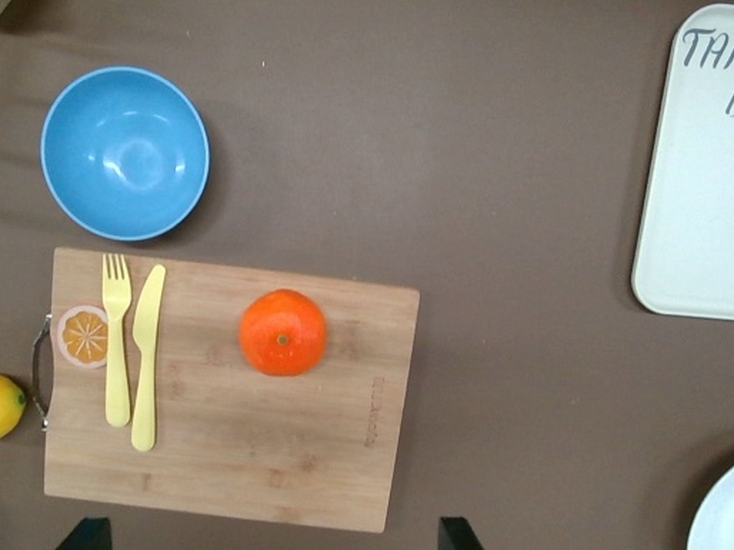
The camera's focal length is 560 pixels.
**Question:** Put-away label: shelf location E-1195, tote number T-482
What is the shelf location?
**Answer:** The shelf location is E-1195.

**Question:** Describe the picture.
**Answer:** A wooden cutting board with a yellow fork, a yellow knife, an orange fruit and a citrus slice lies on a brown surface, with a blue bowl, a white tray and part of a yellow fruit around it.

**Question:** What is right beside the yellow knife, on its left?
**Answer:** A yellow fork

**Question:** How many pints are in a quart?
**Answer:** Two pints

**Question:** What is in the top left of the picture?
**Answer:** It is a round blue bowl.

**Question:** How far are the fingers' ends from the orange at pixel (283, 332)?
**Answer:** Right now, the orange at pixel (283, 332) is 28.7 centimetres from the gripper tips.

